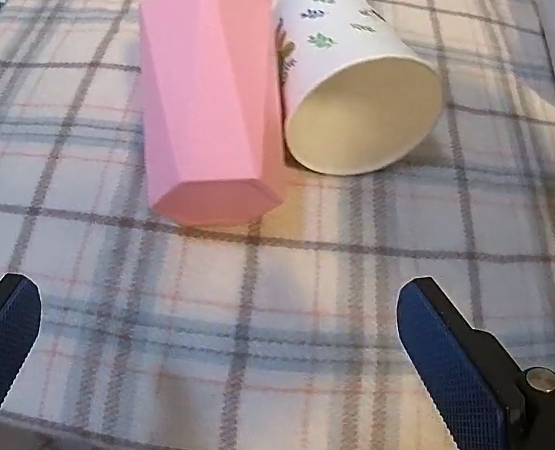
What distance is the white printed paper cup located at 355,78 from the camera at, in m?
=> 0.180 m.
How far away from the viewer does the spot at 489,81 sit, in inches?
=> The spot at 489,81 sits about 10.7 in away.
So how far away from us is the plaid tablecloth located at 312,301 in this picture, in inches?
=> The camera is 7.7 in from the plaid tablecloth located at 312,301.
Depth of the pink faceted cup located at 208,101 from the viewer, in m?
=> Somewhere near 0.168 m.
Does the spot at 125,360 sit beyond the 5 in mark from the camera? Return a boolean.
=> true
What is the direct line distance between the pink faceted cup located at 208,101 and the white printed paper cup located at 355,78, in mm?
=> Estimated: 59 mm.
